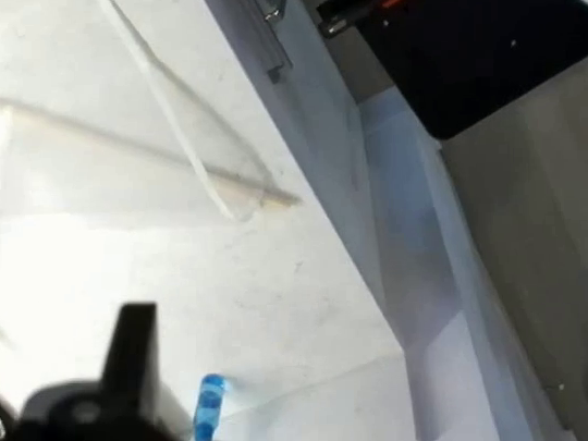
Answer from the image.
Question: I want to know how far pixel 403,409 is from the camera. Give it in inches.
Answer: approximately 37.2 in

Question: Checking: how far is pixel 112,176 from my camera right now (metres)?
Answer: approximately 0.914 m

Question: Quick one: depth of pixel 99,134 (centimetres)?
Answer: approximately 88.9 cm

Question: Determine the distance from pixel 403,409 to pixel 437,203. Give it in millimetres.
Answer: approximately 506 mm

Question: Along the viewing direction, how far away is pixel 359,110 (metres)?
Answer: approximately 1.703 m

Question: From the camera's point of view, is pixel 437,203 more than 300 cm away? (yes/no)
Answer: no

